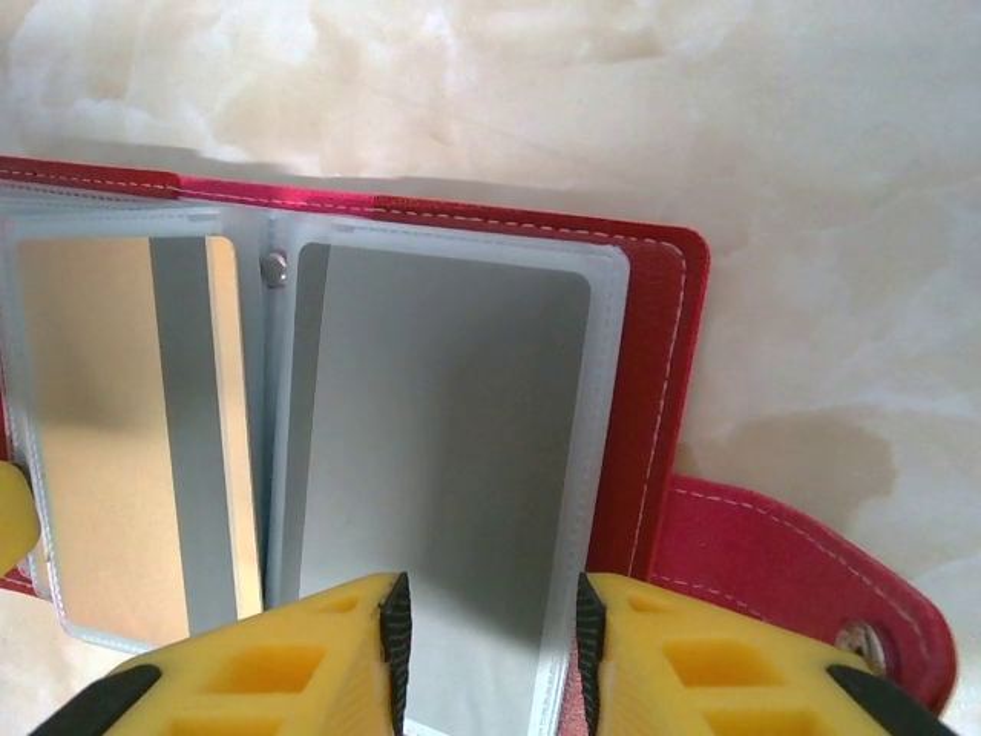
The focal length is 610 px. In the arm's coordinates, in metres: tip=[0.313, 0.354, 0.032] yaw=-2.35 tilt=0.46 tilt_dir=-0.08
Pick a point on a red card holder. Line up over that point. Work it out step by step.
Red card holder: pixel (730, 548)
Spot straight below the gripper: (513, 573)
Error right in the picture ~ 0.036 m
Error up in the picture ~ 0.005 m
Picture right, in the arm's axes = (cos(yaw), sin(yaw)) = (cos(-2.35), sin(-2.35)) = (-0.703, -0.711)
Picture up, in the arm's axes = (-sin(yaw), cos(yaw)) = (0.711, -0.703)
Move = error right * picture right + error up * picture up = 0.036 * (-0.703, -0.711) + 0.005 * (0.711, -0.703) = (-0.022, -0.029) m
New position = tip + move = (0.313, 0.354) + (-0.022, -0.029) = (0.291, 0.325) m
Distance to move = sqrt((-0.022)**2 + (-0.029)**2) = 0.036 m
Lined up to begin with (within 0.02 m)? 0.036 >= 0.02, so no
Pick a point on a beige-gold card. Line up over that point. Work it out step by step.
Beige-gold card: pixel (138, 417)
Spot straight below the gripper: (513, 573)
Error right in the picture ~ -0.076 m
Error up in the picture ~ 0.025 m
Picture right, in the arm's axes = (cos(yaw), sin(yaw)) = (cos(-2.35), sin(-2.35)) = (-0.703, -0.711)
Picture up, in the arm's axes = (-sin(yaw), cos(yaw)) = (0.711, -0.703)
Move = error right * picture right + error up * picture up = -0.076 * (-0.703, -0.711) + 0.025 * (0.711, -0.703) = (0.071, 0.036) m
New position = tip + move = (0.313, 0.354) + (0.071, 0.036) = (0.384, 0.390) m
Distance to move = sqrt(0.071**2 + 0.036**2) = 0.080 m
Lined up to begin with (within 0.02 m)? 0.080 >= 0.02, so no
